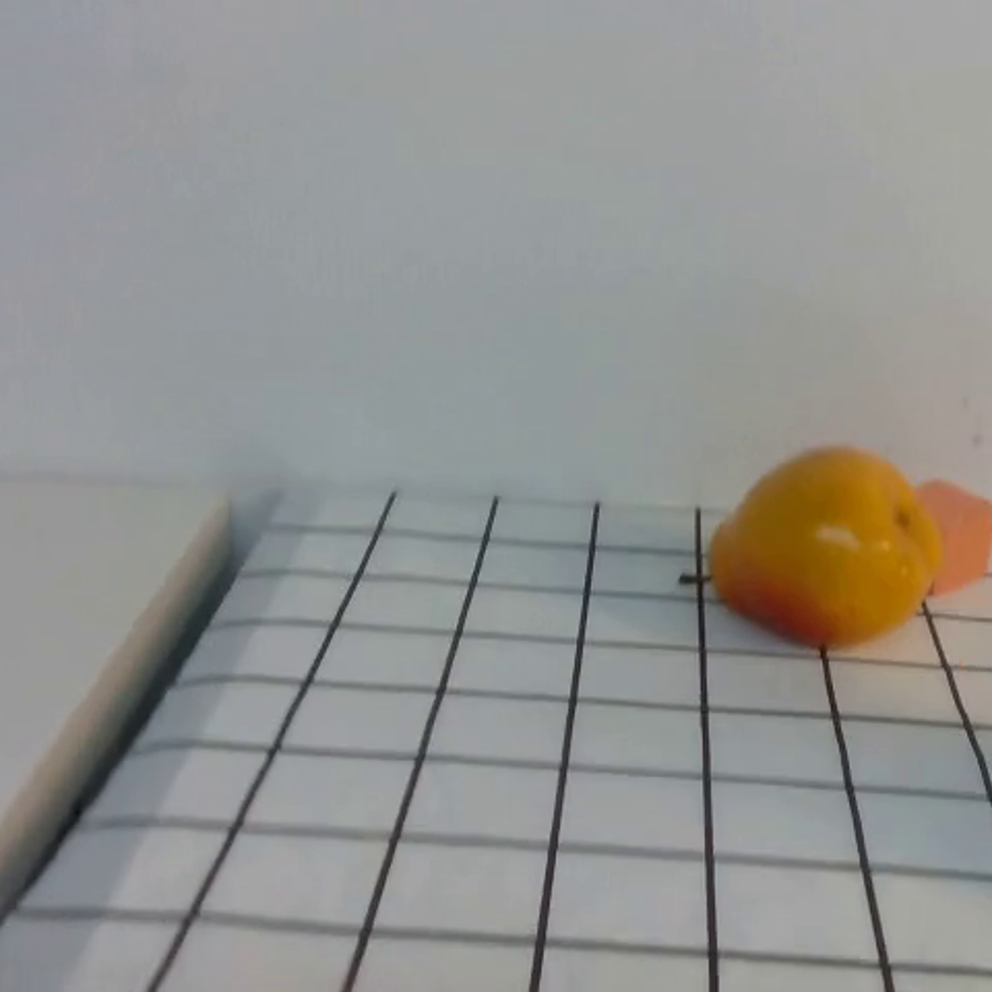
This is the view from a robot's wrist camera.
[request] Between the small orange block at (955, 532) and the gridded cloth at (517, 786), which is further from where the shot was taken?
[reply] The small orange block is the farther one.
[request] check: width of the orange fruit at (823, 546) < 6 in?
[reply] Yes
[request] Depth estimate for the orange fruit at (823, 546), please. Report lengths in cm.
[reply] Roughly 47.1 cm from the viewpoint.
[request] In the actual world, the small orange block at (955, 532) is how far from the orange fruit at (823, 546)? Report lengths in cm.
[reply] I'd say 9.2 cm.
